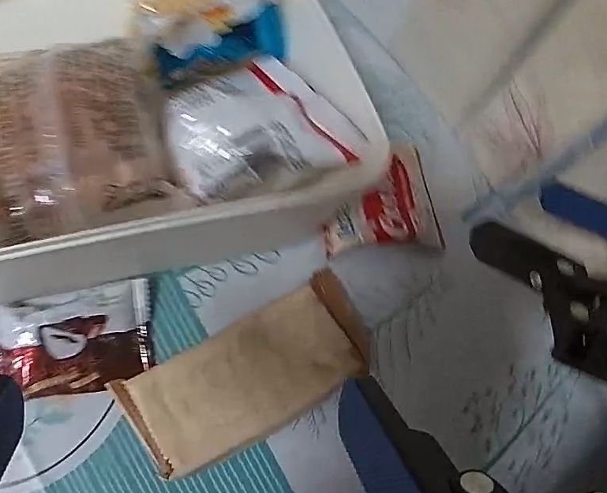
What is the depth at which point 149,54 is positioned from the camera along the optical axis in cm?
22.7

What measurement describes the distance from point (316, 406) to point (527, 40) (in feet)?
0.740

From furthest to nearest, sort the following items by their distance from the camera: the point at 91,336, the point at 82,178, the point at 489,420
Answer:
the point at 489,420, the point at 91,336, the point at 82,178

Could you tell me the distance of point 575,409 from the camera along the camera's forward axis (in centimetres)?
28.9

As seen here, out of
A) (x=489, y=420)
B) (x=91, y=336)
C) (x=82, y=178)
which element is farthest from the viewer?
(x=489, y=420)

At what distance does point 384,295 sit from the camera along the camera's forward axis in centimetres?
26.8

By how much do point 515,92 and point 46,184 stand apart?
10.07 inches

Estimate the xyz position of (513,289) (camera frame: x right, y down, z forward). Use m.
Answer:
(0.140, 0.026, 0.297)

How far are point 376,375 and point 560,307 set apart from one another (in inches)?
4.15

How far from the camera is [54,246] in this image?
0.155 m

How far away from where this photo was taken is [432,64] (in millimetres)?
304

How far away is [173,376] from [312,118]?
0.454 ft

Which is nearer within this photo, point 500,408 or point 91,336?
point 91,336

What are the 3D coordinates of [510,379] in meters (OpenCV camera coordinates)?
(0.133, 0.079, 0.277)

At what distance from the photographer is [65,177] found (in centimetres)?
17.5

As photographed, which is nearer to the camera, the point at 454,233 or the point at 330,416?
the point at 330,416

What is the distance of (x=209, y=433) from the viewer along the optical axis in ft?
0.707

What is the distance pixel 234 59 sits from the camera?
23.7 centimetres

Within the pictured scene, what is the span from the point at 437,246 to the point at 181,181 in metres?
0.162

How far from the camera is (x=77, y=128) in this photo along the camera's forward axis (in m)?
0.188

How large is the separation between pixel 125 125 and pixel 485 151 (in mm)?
228

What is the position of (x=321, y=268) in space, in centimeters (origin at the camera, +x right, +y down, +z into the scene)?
(1.0, 1.2, 26.5)

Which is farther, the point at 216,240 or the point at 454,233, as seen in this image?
the point at 454,233
